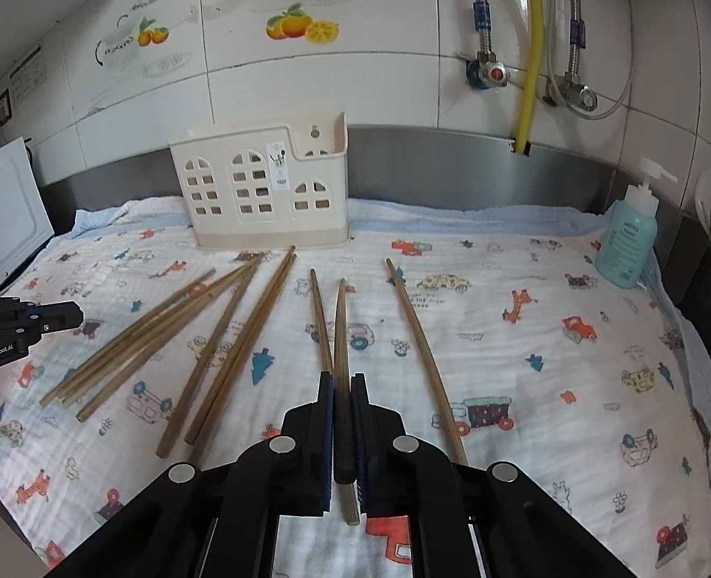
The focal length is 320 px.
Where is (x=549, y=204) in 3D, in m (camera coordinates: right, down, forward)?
(0.300, -0.132, 0.422)

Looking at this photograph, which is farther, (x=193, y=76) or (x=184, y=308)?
(x=193, y=76)

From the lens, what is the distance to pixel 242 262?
1.117 ft

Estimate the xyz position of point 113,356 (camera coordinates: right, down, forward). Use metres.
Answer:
(-0.218, 0.059, 0.226)

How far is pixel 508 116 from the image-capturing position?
37.5 cm

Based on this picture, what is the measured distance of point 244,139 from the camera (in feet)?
0.909

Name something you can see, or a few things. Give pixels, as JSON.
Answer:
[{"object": "blue soap pump bottle", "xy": [627, 244]}, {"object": "darker chopstick", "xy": [341, 344]}]

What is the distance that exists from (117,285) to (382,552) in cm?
38.2

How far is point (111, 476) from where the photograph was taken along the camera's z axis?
0.143m

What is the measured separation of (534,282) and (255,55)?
457mm

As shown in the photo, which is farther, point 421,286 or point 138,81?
point 138,81

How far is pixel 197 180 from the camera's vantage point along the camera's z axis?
0.311 metres

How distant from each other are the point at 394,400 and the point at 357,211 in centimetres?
28.1

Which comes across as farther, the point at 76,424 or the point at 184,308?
the point at 184,308

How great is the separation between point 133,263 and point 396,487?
42.3 cm

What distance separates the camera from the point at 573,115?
350mm

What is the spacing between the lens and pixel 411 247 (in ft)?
1.172

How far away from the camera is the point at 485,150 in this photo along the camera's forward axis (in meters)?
0.389
